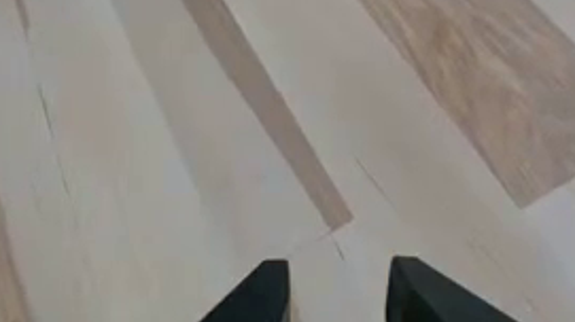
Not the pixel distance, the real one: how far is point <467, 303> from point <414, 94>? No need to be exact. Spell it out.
sixteen centimetres

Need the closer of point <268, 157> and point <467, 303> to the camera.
point <467, 303>

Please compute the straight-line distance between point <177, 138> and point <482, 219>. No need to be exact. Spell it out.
twelve centimetres

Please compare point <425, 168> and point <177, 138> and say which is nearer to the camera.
point <425, 168>

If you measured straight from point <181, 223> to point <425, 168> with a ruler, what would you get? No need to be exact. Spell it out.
nine centimetres

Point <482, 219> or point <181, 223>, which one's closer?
point <482, 219>

